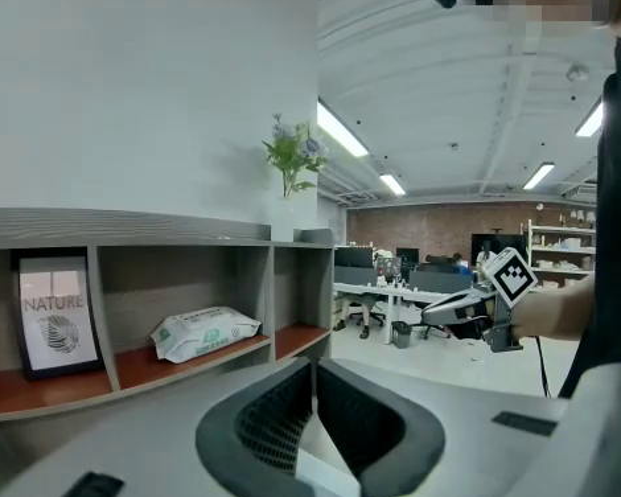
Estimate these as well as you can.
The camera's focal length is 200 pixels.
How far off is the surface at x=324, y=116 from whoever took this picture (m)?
1.634 metres.
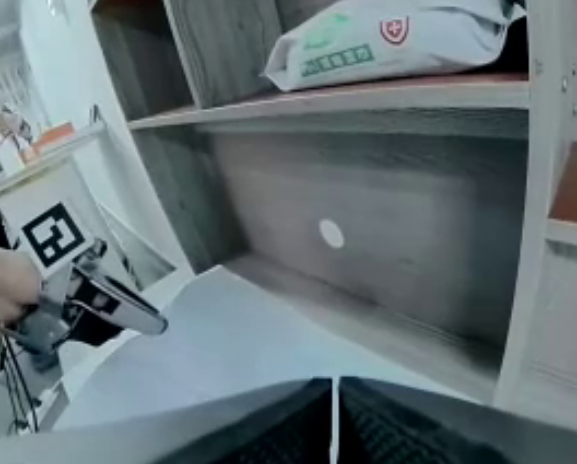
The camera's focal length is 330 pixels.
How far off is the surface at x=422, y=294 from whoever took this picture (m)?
0.417 metres.
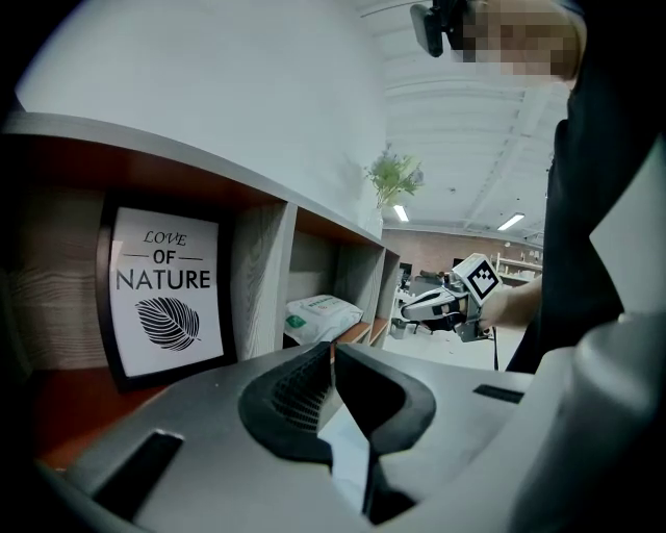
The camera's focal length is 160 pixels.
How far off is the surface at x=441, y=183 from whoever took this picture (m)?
2.401 metres.
